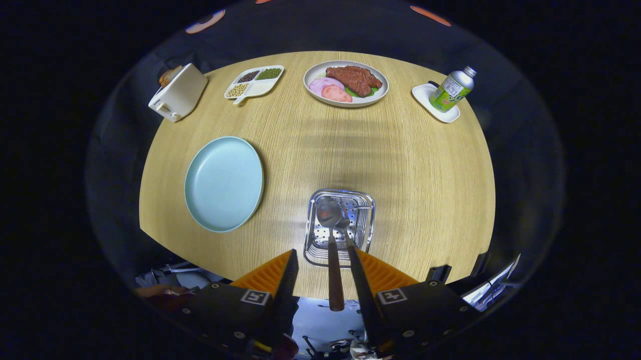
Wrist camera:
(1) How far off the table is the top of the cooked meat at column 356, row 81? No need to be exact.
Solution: 0.04 meters
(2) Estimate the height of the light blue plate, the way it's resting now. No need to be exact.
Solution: 0.02 meters
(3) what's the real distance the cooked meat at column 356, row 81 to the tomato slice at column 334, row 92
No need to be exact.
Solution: 0.06 meters
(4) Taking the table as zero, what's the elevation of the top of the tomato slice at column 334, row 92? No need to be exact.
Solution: 0.02 meters
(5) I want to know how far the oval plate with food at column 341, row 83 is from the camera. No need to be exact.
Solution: 0.31 meters
